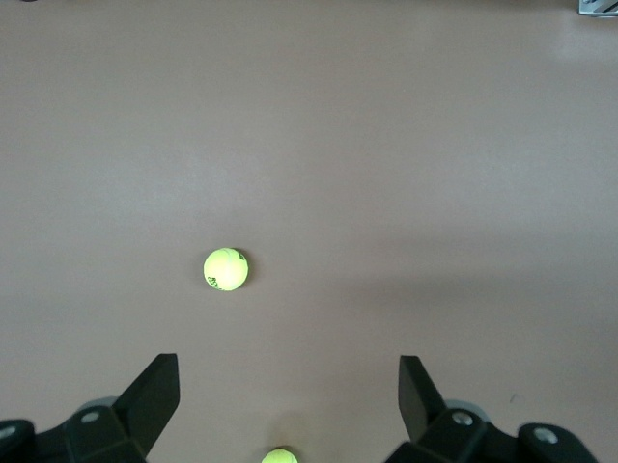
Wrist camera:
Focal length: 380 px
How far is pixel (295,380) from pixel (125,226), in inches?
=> About 15.4 in, straight-line.
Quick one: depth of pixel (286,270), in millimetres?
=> Roughly 632 mm.
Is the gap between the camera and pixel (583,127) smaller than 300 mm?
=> no
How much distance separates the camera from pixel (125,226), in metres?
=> About 0.620 m from the camera.
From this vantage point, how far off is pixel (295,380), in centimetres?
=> It's 64.9 cm away.
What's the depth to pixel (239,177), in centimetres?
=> Somewhere near 61.7 cm.
